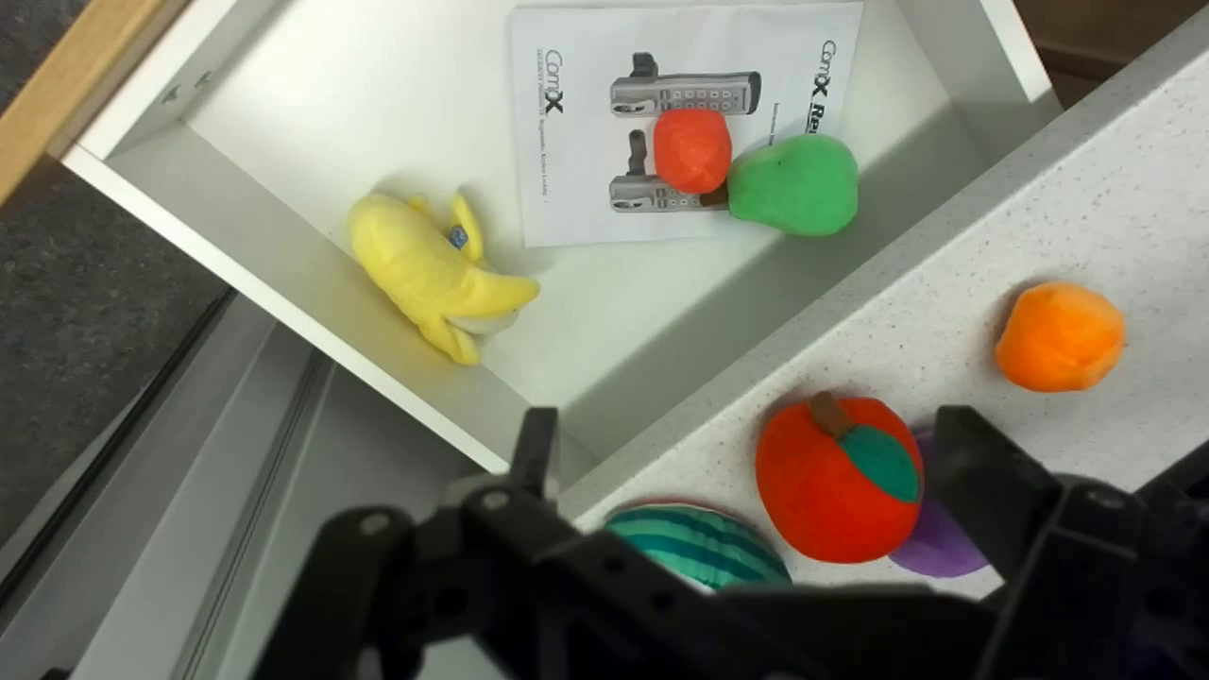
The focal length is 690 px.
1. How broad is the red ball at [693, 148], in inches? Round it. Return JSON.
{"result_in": 2}
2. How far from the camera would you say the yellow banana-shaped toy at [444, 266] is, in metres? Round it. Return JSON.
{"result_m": 0.43}
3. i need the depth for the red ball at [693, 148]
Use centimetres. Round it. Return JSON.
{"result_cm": 41}
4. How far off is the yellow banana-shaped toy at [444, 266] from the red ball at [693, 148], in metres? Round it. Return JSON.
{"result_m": 0.17}
